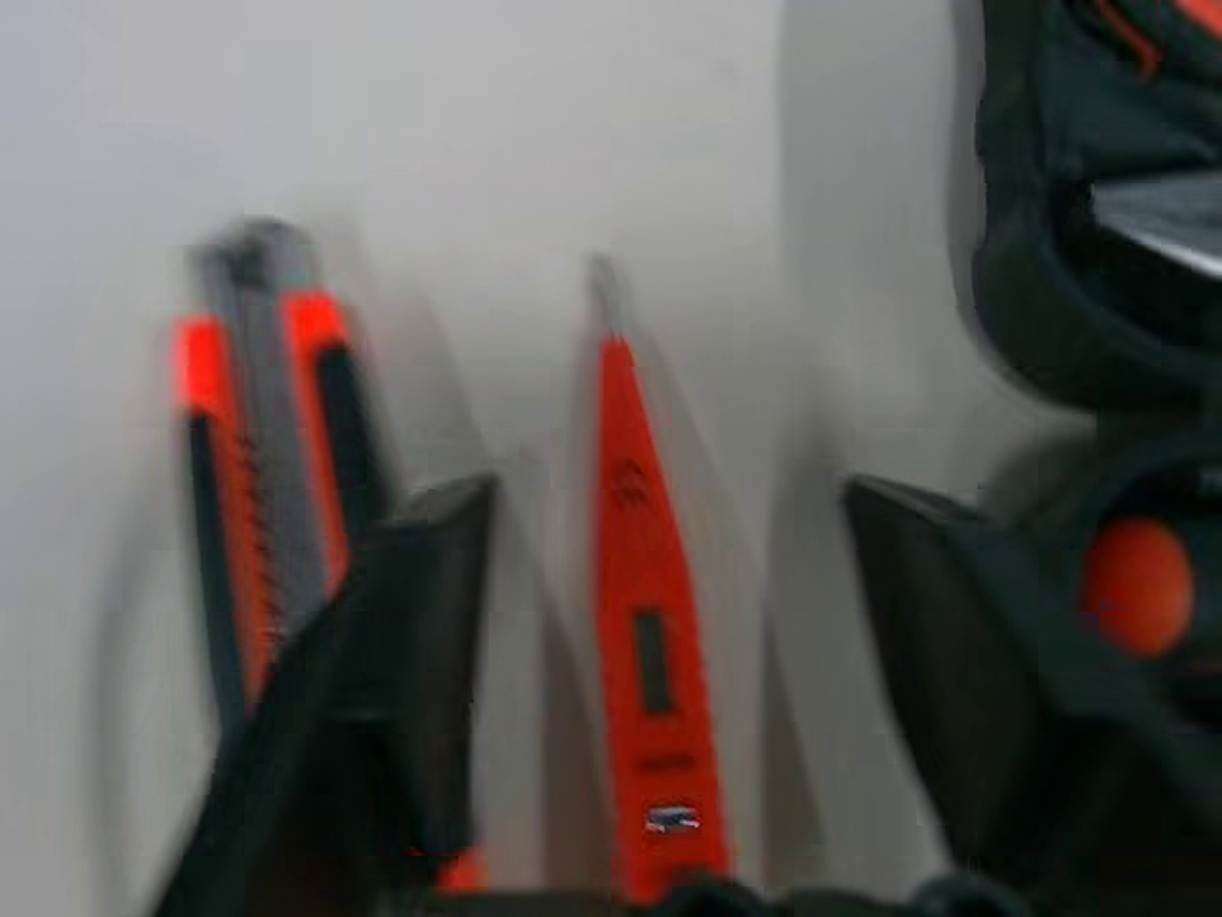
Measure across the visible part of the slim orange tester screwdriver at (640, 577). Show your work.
True size ≈ 1.4 cm
Edge pixels: (596, 582), (687, 573)
Size in the image = √((687 − 596)² + (582 − 573)²) = 91 px
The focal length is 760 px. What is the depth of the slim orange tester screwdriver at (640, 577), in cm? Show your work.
Depth = focal length × true size / size in the image = 760 × 1.4 / 91 = 11.7 cm
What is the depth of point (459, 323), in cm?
13.2
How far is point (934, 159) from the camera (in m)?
0.144
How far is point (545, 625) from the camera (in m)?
0.121
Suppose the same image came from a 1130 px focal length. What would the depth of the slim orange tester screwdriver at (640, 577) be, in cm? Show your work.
Depth = focal length × true size / size in the image = 1130 × 1.4 / 91 = 17.4 cm
